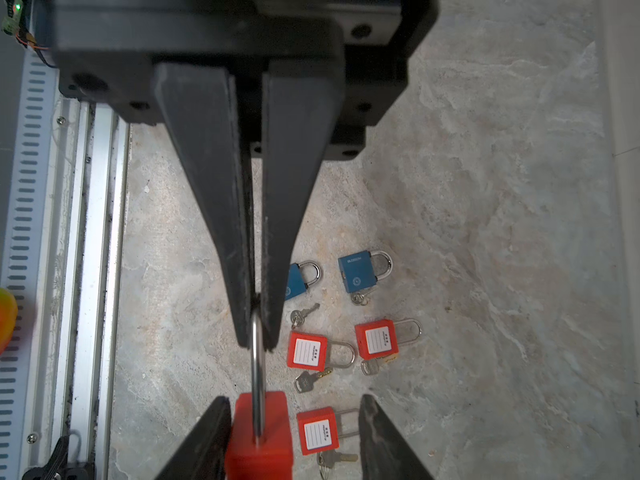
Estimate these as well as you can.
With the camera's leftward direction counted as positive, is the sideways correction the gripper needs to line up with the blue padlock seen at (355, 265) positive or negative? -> negative
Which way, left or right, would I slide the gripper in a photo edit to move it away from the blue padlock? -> left
